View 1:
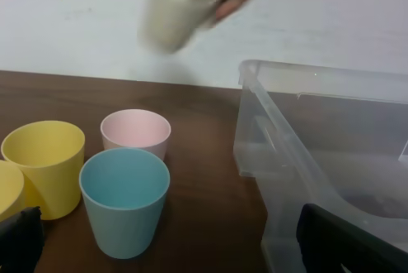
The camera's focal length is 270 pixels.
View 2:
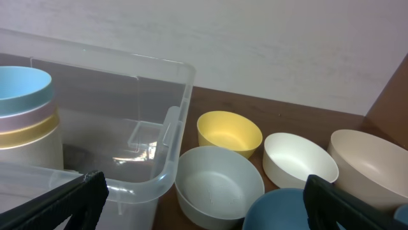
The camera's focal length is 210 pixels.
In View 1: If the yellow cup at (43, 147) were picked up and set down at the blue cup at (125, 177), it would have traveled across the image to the right.
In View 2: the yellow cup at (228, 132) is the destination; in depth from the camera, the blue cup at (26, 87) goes farther
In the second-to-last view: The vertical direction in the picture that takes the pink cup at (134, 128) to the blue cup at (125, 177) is down.
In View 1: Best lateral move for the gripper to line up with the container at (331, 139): right.
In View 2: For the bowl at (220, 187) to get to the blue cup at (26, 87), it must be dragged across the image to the left.
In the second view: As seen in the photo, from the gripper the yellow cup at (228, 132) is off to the right.
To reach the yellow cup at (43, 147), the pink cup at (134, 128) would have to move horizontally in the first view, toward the left.
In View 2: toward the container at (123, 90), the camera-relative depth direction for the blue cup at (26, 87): farther
